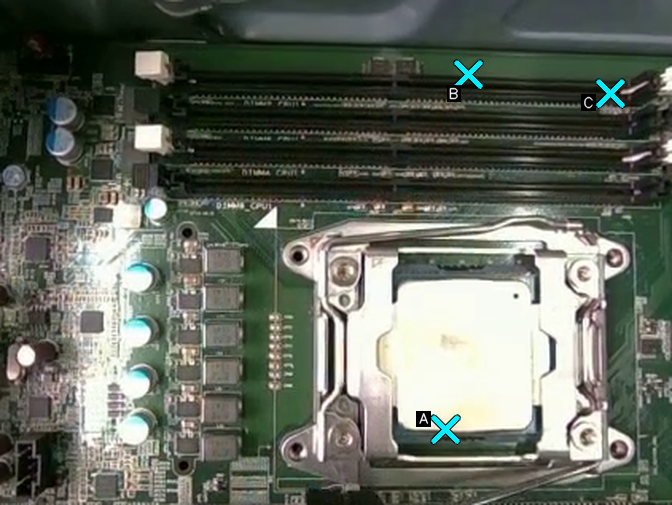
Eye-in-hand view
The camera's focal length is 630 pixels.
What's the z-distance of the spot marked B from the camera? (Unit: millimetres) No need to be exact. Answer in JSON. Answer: {"value_mm": 191}
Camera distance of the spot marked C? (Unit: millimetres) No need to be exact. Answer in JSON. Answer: {"value_mm": 193}
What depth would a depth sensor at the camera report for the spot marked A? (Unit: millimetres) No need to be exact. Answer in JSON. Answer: {"value_mm": 178}
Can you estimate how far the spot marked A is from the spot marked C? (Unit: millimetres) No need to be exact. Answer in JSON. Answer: {"value_mm": 111}
